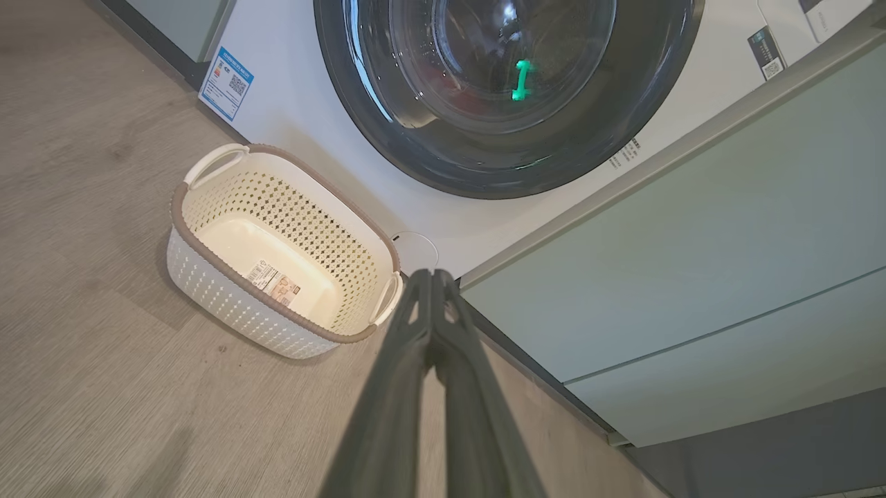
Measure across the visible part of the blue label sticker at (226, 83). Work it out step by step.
Physical size ≈ 7.3 cm
Endpoints: (209, 75), (246, 93)
Size in pixels = sqrt((246 - 209)^2 + (93 - 75)^2) = 41 px
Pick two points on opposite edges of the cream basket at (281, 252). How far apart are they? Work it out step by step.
Physical size ≈ 24.9 cm
Endpoints: (225, 323), (333, 188)
Size in pixels = sqrt((333 - 225)^2 + (323 - 188)^2) = 173 px
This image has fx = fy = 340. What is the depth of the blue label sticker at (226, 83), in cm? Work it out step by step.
Distance from the camera = focal length * physical size / size in pixels = 340 * 7.3 / 41 = 60.5 cm
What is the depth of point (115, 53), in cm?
57.6
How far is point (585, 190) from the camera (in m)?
0.552
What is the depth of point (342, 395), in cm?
53.6
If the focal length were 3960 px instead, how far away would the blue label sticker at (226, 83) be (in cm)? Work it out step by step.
Distance from the camera = focal length * physical size / size in pixels = 3960 * 7.3 / 41 = 705.1 cm
